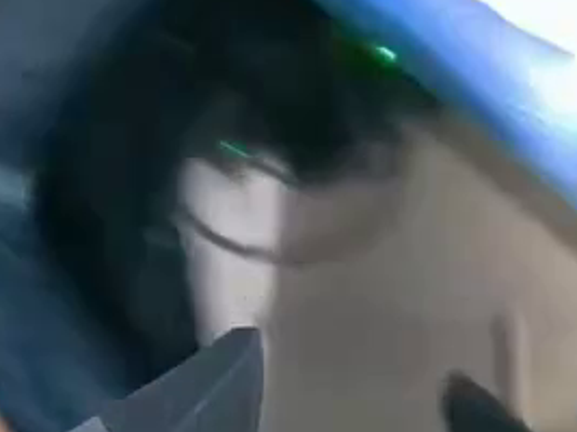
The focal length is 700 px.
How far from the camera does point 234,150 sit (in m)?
0.24

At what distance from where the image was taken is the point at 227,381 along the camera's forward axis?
86mm

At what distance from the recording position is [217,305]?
232 mm

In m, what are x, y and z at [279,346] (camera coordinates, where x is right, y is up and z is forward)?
(-0.002, -0.042, 0.224)

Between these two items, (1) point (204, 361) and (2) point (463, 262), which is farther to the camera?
(2) point (463, 262)

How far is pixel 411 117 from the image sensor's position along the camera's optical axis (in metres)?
0.23

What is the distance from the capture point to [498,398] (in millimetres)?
205

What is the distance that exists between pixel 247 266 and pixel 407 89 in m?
0.08

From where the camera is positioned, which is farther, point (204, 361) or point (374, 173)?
point (374, 173)

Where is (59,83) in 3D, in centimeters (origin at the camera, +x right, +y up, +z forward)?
(-6.7, 3.9, 21.7)

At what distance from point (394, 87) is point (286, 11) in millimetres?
48

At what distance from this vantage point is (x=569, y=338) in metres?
0.21

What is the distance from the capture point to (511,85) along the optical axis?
0.16m

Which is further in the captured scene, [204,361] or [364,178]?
[364,178]

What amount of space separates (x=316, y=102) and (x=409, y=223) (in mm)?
53

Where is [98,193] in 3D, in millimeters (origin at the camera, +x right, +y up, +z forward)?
(-64, 8, 248)

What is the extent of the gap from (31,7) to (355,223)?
11.3 cm

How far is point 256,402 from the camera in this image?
10.1 cm

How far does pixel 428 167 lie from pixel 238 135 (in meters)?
0.07

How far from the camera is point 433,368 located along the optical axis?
0.21m
